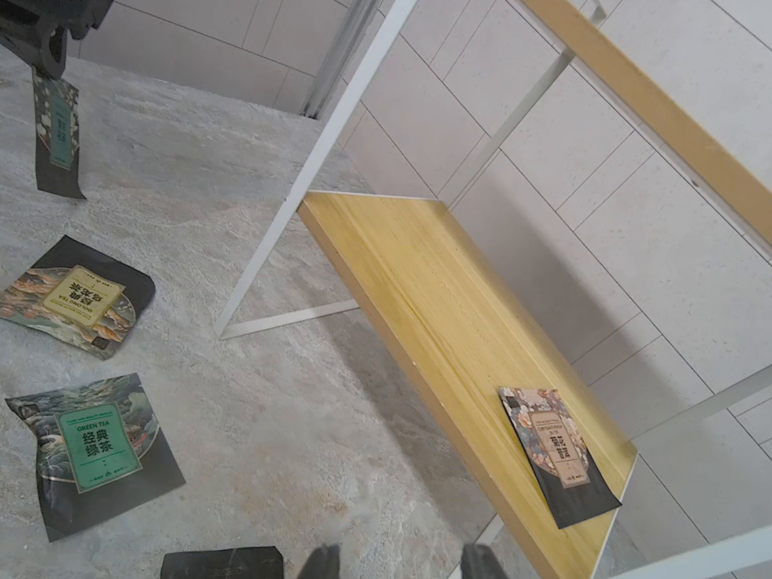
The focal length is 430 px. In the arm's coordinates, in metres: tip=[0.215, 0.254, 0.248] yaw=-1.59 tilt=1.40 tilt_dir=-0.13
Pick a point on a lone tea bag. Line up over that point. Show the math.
Lone tea bag: pixel (560, 455)
Where the gripper would land: below the picture
Gap right in the picture ≈ 0.174 m
Gap up in the picture ≈ 0.135 m
Picture right, in the arm's axes = (cos(yaw), sin(yaw)) = (cos(-1.59), sin(-1.59)) = (-0.019, -1.000)
Picture up, in the arm's axes = (-sin(yaw), cos(yaw)) = (1.000, -0.019)
Move = gap right × picture right + gap up × picture up = 0.174 × (-0.019, -1.000) + 0.135 × (1.000, -0.019) = (0.132, -0.177) m
Goal = tip + move = (0.215, 0.254) + (0.132, -0.177) = (0.347, 0.077) m
Length of the move = √(0.132² + (-0.177)²) = 0.221 m
Already lined up (within 0.02 m)? 0.221 ≥ 0.02, so no
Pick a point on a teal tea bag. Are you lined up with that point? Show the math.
Teal tea bag: pixel (57, 137)
Where the gripper would land: below the picture
Gap right in the picture ≈ -0.232 m
Gap up in the picture ≈ 0.321 m
Picture right, in the arm's axes = (cos(yaw), sin(yaw)) = (cos(-1.59), sin(-1.59)) = (-0.019, -1.000)
Picture up, in the arm's axes = (-sin(yaw), cos(yaw)) = (1.000, -0.019)
Move = gap right × picture right + gap up × picture up = -0.232 × (-0.019, -1.000) + 0.321 × (1.000, -0.019) = (0.325, 0.226) m
Goal = tip + move = (0.215, 0.254) + (0.325, 0.226) = (0.540, 0.480) m
Length of the move = √(0.325² + 0.226²) = 0.396 m
Lined up (within 0.02 m)? 0.396 ≥ 0.02, so no
